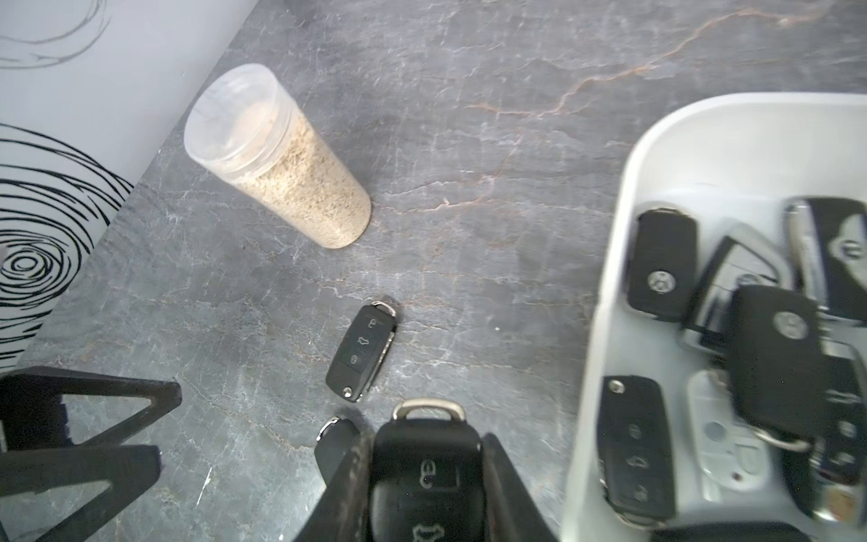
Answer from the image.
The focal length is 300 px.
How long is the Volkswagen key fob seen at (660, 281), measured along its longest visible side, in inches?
2.6 in

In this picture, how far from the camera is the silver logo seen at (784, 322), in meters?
0.146 m

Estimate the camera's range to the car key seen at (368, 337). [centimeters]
22.1 cm

